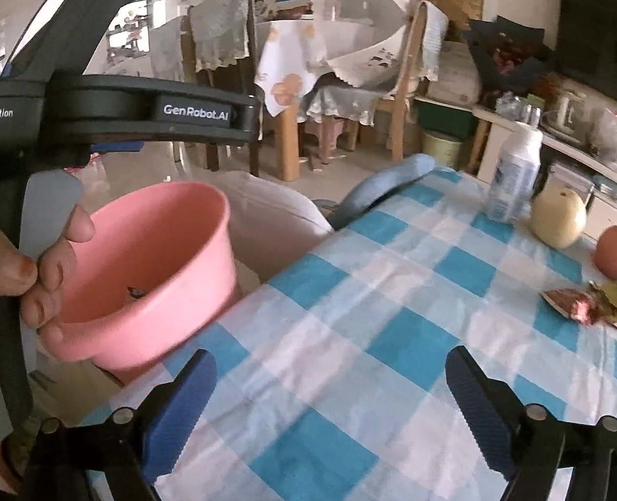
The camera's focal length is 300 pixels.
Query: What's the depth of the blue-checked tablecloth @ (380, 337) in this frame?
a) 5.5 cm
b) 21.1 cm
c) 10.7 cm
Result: b
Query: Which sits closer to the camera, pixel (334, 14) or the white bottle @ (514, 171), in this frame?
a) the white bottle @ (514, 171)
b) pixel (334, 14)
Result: a
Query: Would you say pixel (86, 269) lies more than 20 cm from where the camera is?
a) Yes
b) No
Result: a
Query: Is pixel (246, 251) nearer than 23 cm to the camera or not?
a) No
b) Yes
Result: a
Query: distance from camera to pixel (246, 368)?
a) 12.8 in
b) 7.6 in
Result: b
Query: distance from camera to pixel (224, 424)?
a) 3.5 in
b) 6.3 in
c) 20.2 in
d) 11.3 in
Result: b
